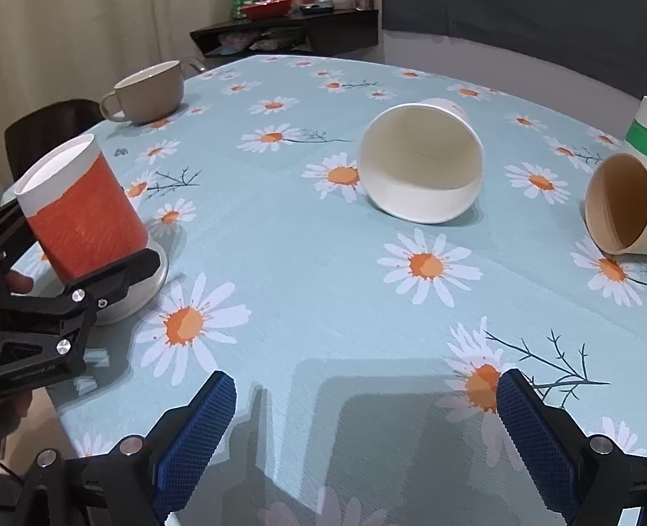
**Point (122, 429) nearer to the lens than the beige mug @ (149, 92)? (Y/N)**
Y

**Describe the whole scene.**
A table with a light blue, daisy-print tablecloth holds a beige mug and several cups, some of them tipped over. Black gripper fingers with blue pads show at the bottom, and another black mechanical gripper is beside a red and white cup on the left. Behind the table are a curtain and a dark shelf with items on it.

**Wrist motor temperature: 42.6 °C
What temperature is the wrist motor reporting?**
42.6 °C

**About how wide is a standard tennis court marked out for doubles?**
A doubles tennis court is about 11 metres (36 feet) wide.

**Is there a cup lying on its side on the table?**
Yes, there is.

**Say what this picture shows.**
A gripper's two fingers reach over a table covered with a daisy-patterned cloth, with several cups and a mug on it.

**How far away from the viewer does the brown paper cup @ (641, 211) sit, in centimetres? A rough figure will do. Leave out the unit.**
18

